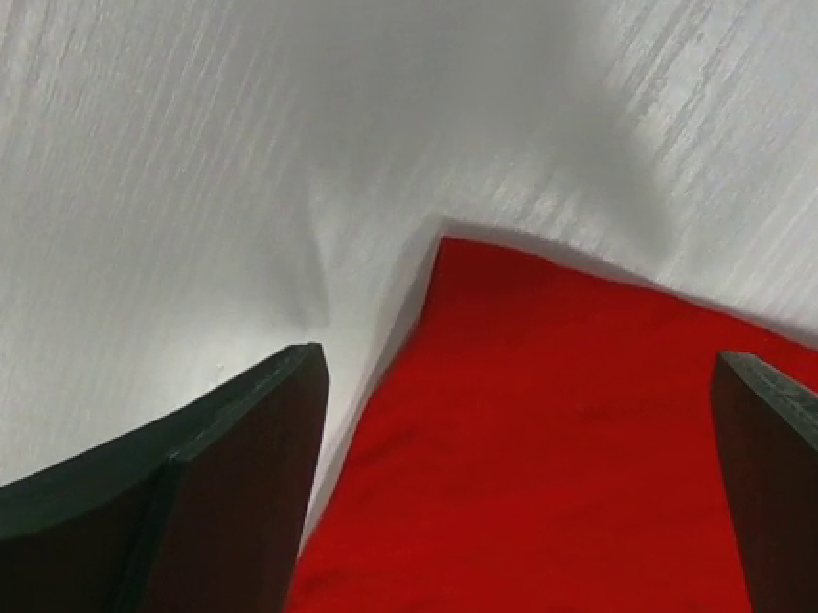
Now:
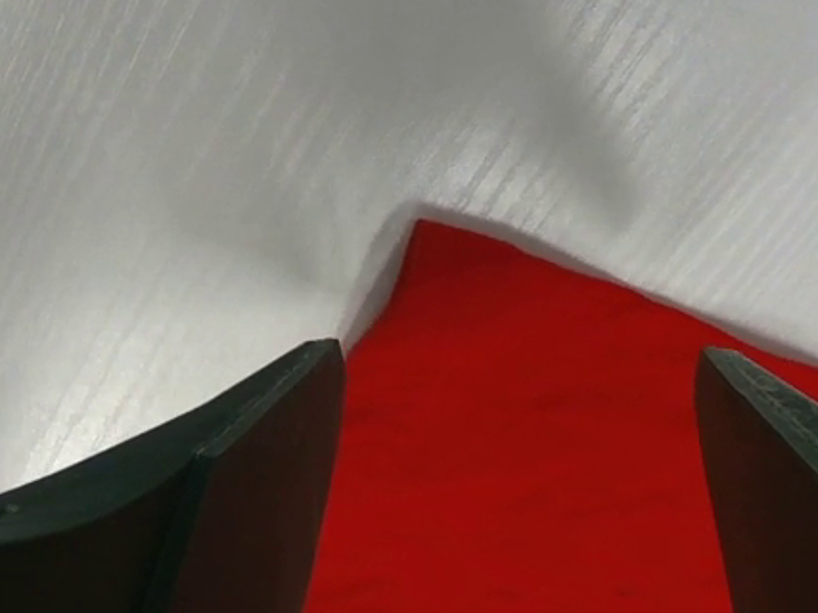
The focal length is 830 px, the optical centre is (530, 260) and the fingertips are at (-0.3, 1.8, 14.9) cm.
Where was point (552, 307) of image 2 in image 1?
[602, 319]
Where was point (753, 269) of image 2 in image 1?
[811, 272]
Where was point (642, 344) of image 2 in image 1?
[695, 350]
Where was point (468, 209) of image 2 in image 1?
[496, 222]
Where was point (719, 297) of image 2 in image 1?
[769, 301]
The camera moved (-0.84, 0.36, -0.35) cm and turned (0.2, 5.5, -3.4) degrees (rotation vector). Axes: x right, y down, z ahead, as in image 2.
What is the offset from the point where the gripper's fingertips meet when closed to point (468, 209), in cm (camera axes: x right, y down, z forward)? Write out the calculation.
Match in image 1: (496, 222)
Lens distortion: small
With the camera's turn undone = (496, 222) rotated by (-0.2, -5.5, 3.4) degrees = (418, 220)
Disparity in x = 418 − 468 = -50 px
Pixels from centre = 418 − 530 = -112 px
Depth = (focal length × move right − pixels from centre × move ahead) / disparity = (830 × (-0.84) − (-112) × (-0.35)) / (-50) = (-697.2 − 39.2) / (-50) = -736.4 / (-50) = 14.7 cm
Right of the camera = (x − centre x) × depth / focal length = (468 − 530) × 14.7 / 830 = -1.1 cm
Down from the camera = (y − centre y) × depth / focal length = (209 − 260) × 14.7 / 830 = -0.9 cm
From the fingertips = (right, down, depth) − fingertips = (-1.1, -0.9, 14.7) − (-0.3, 1.8, 14.9) = (-0.8, -2.7, -0.2) cm
If I closed now, would that point be between the fingertips? no
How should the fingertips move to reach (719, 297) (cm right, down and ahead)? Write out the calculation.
Match in image 1: (769, 301)
Lens distortion: small
With the camera's turn undone = (769, 301) rotated by (-0.2, -5.5, 3.4) degrees = (682, 314)
Disparity in x = 682 − 719 = -37 px
Pixels from centre = 682 − 530 = 152 px
Depth = (focal length × move right − pixels from centre × move ahead) / disparity = (830 × (-0.84) − 152 × (-0.35)) / (-37) = (-697.2 − (-53.2)) / (-37) = -644 / (-37) = 17.4 cm
Right of the camera = (x − centre x) × depth / focal length = (719 − 530) × 17.4 / 830 = 4.0 cm
Down from the camera = (y − centre y) × depth / focal length = (297 − 260) × 17.4 / 830 = 0.8 cm
From the fingertips = (right, down, depth) − fingertips = (4.0, 0.8, 17.4) − (-0.3, 1.8, 14.9) = (4.3, -1.0, 2.5) cm
If I closed now, would that point be between the fingertips? no
